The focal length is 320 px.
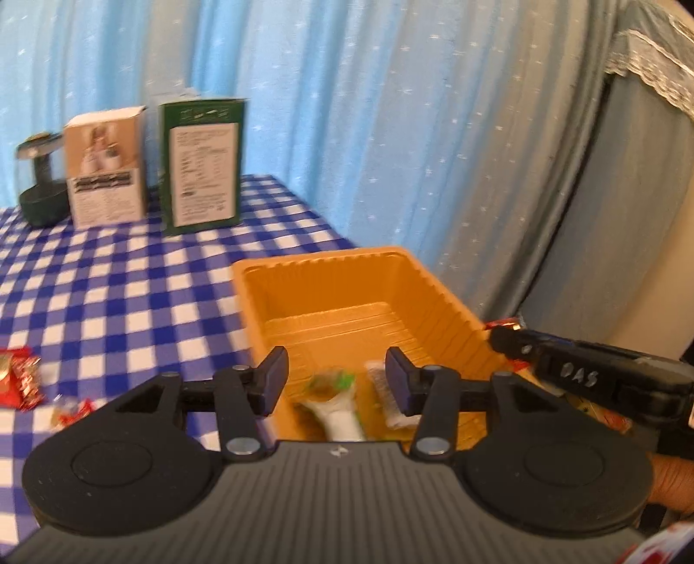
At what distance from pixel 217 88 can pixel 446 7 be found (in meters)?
0.611

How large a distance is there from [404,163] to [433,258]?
0.437 m

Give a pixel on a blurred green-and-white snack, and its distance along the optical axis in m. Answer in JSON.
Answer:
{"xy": [336, 408], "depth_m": 0.232}

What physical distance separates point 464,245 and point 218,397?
1158mm

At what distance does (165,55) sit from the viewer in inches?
18.84

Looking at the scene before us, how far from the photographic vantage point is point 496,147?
0.908m

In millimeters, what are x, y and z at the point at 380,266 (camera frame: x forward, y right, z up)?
(380, 49, 9)

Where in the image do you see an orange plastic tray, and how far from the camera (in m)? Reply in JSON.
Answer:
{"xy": [347, 277], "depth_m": 0.366}

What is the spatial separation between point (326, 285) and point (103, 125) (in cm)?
42.0

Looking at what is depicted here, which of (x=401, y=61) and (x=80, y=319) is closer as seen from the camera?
(x=80, y=319)

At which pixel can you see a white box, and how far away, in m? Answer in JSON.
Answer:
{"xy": [106, 167], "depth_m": 0.396}

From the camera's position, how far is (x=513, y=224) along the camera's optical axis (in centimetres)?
98.8

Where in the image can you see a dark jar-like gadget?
(41,191)

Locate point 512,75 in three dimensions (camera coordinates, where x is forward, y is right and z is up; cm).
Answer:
(76.4, 54.4, 62.3)

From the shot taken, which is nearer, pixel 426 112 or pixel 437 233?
pixel 426 112

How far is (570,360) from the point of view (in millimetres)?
118

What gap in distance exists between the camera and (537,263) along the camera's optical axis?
104.5cm

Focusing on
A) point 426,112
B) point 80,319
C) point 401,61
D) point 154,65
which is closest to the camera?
point 80,319

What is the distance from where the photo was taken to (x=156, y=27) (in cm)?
43.1

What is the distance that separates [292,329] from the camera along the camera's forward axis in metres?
0.339

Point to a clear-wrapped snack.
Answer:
(385, 395)

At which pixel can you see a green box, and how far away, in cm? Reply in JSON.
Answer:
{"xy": [201, 167], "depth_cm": 41.3}

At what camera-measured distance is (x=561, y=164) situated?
0.864 meters
